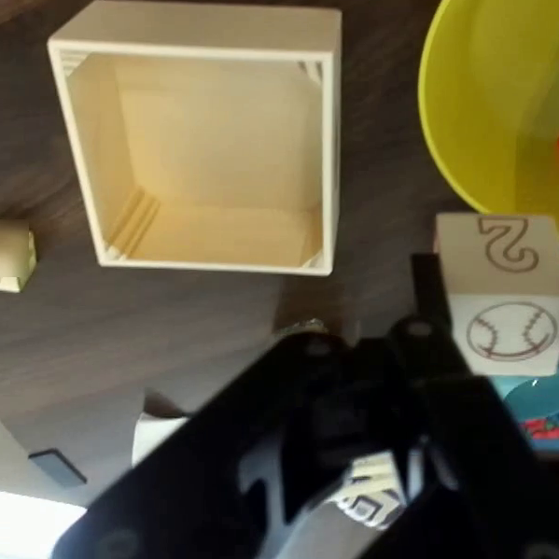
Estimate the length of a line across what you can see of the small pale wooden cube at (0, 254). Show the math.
Real size ≈ 4.6 cm
Opposite edges: (0, 220), (0, 290)
Apparent size = 290 − 220 = 70 px
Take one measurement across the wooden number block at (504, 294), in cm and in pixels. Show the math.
Real size ≈ 3.8 cm
Opposite edges: (504, 216), (504, 374)
Apparent size = 374 − 216 = 158 px
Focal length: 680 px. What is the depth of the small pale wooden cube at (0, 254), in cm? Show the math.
Depth = focal length × real size / apparent size = 680 × 4.6 / 70 = 44.7 cm
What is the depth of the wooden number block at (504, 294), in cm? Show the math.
Depth = focal length × real size / apparent size = 680 × 3.8 / 158 = 16.4 cm
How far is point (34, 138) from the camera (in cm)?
41.4
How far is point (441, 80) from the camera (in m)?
0.338
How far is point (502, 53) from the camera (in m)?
0.371
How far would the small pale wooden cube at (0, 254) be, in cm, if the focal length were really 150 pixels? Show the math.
Depth = focal length × real size / apparent size = 150 × 4.6 / 70 = 9.9 cm
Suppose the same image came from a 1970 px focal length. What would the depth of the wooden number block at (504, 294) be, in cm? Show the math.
Depth = focal length × real size / apparent size = 1970 × 3.8 / 158 = 47.4 cm
